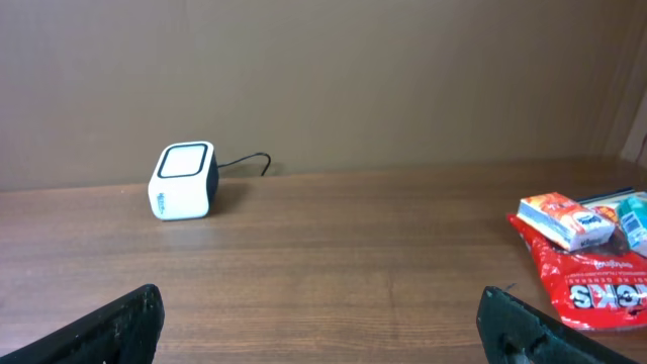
tool tip to the small orange-and-white box at (x=566, y=219): 364 millimeters
